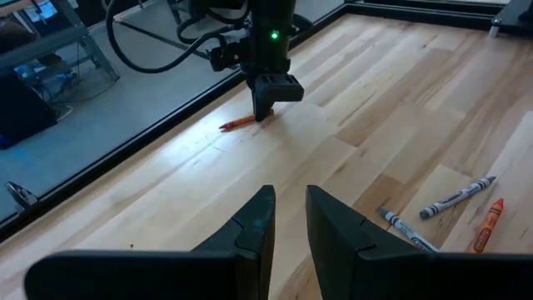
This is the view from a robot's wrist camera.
TCP delta to the orange crayon at (495, 207): 0.21 meters to the right; 0.08 meters down; 0.13 meters forward
the grey crayon at (481, 183) camera distance: 0.28 meters
the grey crayon at (481, 183) L/R: Right
